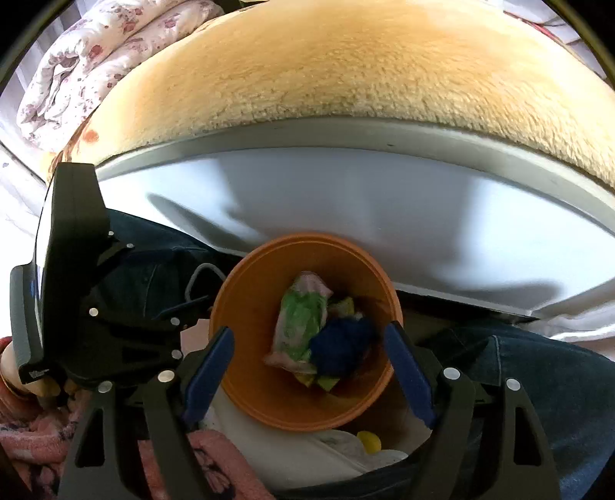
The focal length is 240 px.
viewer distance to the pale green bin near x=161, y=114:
no pale green bin in this image
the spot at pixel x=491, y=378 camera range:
153mm
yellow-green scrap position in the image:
x=327, y=382
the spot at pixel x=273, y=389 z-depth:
319mm
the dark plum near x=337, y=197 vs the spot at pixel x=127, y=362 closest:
no dark plum visible
